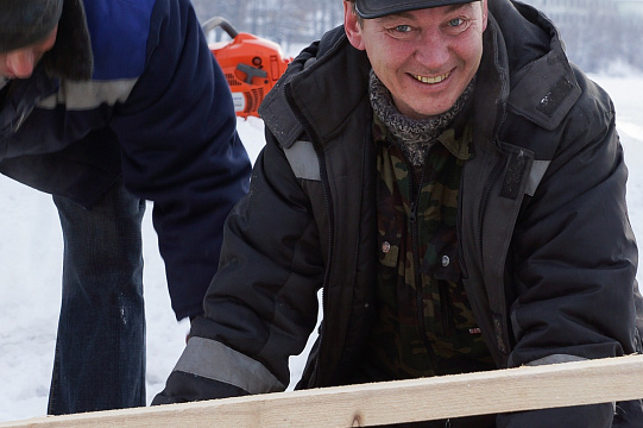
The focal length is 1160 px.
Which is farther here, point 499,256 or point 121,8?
point 121,8

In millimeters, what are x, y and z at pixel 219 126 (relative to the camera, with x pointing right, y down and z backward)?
(-245, -209, -2777)

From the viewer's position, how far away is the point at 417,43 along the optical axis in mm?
2053

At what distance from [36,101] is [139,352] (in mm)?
847

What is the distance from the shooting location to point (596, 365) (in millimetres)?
1656

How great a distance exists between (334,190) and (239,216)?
0.77 ft

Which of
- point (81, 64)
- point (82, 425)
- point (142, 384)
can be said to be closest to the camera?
point (82, 425)

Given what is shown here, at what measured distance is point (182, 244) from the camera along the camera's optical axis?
2.80 m

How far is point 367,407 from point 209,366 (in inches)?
19.1

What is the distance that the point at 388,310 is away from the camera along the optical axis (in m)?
2.41

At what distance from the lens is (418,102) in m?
2.09

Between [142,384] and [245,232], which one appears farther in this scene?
[142,384]

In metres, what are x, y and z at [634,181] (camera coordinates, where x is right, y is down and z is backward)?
(1.93, -0.20, -7.23)

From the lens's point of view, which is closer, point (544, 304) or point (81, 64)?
point (544, 304)

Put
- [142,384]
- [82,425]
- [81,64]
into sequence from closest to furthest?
[82,425]
[81,64]
[142,384]

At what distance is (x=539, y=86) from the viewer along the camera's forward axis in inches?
82.5

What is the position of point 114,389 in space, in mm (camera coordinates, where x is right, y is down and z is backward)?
(-535, 453, -3002)

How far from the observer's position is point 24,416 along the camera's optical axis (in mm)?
4752

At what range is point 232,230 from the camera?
2345 millimetres

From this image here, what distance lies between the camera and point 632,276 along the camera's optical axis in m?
2.07

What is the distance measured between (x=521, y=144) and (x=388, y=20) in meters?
0.32

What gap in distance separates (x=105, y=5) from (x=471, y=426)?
3.87 ft

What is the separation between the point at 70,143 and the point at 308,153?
0.75m
